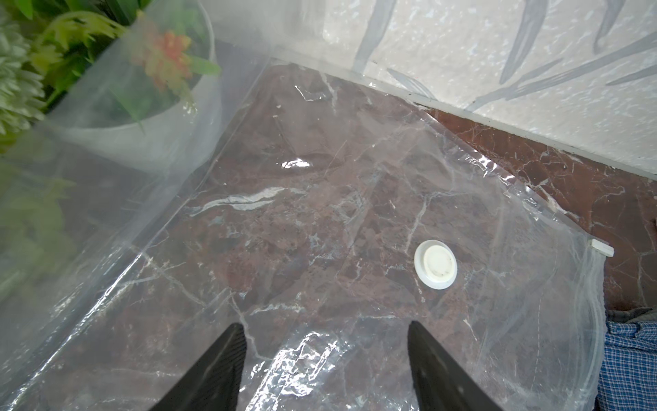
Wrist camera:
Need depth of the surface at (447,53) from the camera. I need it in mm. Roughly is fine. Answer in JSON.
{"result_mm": 312}
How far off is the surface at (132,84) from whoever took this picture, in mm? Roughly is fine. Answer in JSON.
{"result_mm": 130}
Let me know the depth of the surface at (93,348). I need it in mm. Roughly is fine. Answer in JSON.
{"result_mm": 194}
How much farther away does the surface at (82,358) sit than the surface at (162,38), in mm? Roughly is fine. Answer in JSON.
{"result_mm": 59}
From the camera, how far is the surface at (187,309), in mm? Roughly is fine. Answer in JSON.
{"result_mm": 216}
